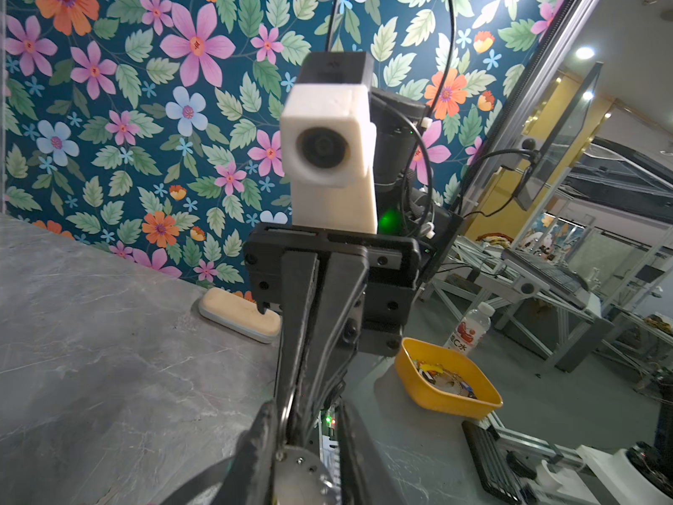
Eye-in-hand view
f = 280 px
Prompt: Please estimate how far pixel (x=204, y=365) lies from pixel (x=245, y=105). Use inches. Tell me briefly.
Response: My estimate is 19 inches.

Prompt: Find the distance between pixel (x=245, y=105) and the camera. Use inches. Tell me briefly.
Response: Roughly 23 inches.

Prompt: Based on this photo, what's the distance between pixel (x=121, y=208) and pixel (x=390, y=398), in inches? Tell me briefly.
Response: Straight line: 29 inches.

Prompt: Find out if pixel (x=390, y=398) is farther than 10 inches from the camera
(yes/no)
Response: yes

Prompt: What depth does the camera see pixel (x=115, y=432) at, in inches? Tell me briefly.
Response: I'd say 13 inches.

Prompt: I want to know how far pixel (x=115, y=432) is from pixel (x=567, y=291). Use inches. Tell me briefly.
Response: The distance is about 28 inches.

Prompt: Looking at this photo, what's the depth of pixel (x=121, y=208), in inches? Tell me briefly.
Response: About 25 inches.

